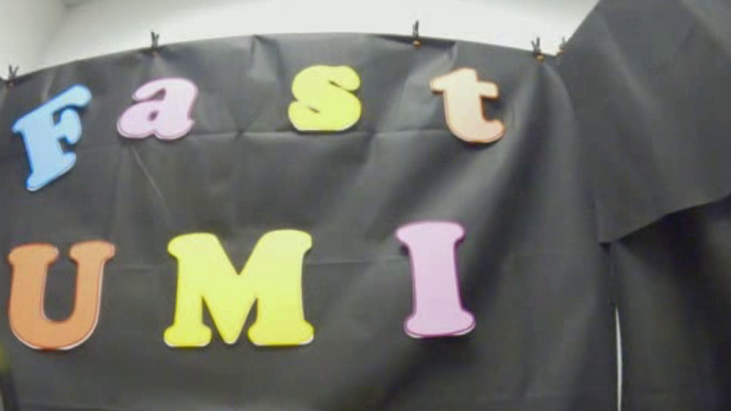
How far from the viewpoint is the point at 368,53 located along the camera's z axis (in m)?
1.389

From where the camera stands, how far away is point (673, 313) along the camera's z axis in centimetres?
76.6

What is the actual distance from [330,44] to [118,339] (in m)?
1.177

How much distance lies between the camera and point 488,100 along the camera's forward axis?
1.317 meters

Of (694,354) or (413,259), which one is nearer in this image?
(694,354)

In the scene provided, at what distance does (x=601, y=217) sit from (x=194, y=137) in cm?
112.1

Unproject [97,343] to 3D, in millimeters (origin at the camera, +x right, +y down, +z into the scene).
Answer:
(-645, 331, 869)

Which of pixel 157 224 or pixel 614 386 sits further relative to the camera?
pixel 157 224

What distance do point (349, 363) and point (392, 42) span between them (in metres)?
1.150

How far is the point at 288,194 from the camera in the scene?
3.735 ft

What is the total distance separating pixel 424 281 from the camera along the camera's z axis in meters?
1.019

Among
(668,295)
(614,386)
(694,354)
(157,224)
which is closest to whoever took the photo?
(694,354)

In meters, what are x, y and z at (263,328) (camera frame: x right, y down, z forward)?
(-0.238, 0.316, 0.968)

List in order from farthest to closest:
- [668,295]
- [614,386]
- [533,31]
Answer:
[533,31] → [614,386] → [668,295]

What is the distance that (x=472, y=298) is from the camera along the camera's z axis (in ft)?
3.291

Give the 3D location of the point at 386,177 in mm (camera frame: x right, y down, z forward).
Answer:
(56, -84, 1166)

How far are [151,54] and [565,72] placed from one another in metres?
1.322

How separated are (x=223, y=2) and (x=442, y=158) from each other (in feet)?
3.742

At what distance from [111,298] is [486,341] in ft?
3.001

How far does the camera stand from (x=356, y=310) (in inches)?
39.22

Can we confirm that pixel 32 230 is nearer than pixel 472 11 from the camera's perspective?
Yes

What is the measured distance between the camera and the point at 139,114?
1.179 meters

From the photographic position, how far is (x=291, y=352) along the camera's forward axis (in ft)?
3.103
